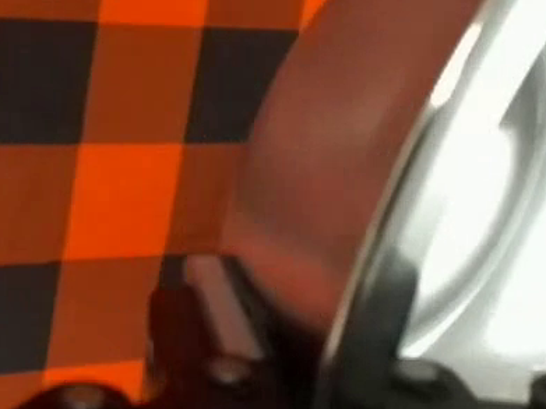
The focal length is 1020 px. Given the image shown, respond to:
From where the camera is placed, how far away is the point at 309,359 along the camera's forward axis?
129mm

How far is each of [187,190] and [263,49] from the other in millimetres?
55

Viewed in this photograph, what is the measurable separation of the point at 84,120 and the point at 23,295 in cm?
6.2

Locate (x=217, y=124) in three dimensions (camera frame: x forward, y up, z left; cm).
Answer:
(36.2, 2.8, 2.0)

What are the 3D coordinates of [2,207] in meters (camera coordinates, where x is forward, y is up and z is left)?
(0.322, -0.001, 0.087)

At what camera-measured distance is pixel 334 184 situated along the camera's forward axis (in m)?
0.14

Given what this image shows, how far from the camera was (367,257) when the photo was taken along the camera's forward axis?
12.8 centimetres

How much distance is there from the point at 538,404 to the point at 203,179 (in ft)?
0.80

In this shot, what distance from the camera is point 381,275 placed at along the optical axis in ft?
0.42

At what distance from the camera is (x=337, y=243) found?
0.442 ft

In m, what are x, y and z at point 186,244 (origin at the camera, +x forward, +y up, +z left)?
(0.368, -0.014, 0.031)

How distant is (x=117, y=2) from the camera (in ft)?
1.07

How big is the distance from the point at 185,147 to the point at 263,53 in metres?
0.04

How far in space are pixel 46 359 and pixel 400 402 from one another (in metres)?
0.24

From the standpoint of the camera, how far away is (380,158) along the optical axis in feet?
0.43

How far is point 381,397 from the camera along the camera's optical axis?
0.13 m

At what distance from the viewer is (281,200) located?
0.16 meters
